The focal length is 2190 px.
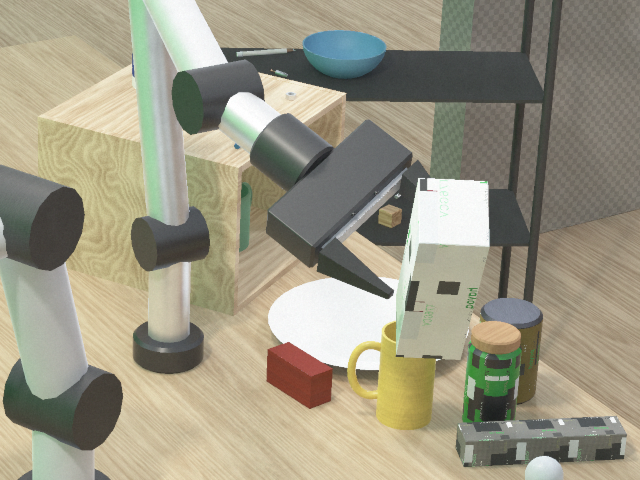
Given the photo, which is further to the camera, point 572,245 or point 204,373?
point 572,245

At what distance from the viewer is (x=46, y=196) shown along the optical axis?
2078mm

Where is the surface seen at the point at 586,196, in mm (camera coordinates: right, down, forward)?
(589, -96, 4843)

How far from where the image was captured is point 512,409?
2.526 metres

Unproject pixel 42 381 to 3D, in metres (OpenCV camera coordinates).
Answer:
(-0.281, 0.143, 2.220)

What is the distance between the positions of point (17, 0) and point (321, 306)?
3.413 meters

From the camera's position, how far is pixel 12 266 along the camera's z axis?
212.7cm

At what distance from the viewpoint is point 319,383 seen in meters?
2.563

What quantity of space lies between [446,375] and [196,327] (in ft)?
1.014

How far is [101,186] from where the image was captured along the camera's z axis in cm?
279.2

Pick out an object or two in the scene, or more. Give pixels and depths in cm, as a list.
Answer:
- mug [397, 383]: 251.1 cm
- box [540, 440]: 246.8 cm

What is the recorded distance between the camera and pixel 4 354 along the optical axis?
104.45 inches

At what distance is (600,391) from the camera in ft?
13.749

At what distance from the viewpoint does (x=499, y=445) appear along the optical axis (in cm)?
246.2

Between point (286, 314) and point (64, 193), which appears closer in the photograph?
point (64, 193)

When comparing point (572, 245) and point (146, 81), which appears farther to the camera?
point (572, 245)

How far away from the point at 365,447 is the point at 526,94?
1601mm

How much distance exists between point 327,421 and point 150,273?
0.277 meters
